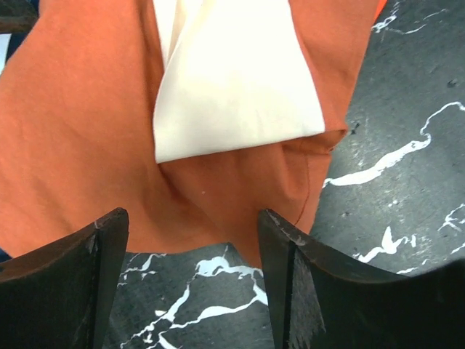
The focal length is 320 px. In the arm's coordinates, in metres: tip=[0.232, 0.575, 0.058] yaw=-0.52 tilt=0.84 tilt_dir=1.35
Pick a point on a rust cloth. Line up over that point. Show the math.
Rust cloth: at (60, 165)
Where the gripper would land: (198, 211)
Gap right in the picture ≈ -0.067 m
Gap up in the picture ≈ 0.024 m
Picture right, in the arm's axes = (cos(yaw), sin(yaw)) = (cos(-0.52), sin(-0.52)) = (0.868, -0.497)
Picture up, in the arm's axes = (-sin(yaw), cos(yaw)) = (0.497, 0.868)
Move = gap right * picture right + gap up * picture up = -0.067 * (0.868, -0.497) + 0.024 * (0.497, 0.868) = (-0.046, 0.054) m
New position = tip + move = (0.232, 0.575) + (-0.046, 0.054) = (0.186, 0.629) m
Length of the move = sqrt((-0.046)^2 + 0.054^2) = 0.071 m
Already lined up (within 0.02 m)? 0.071 >= 0.02, so no
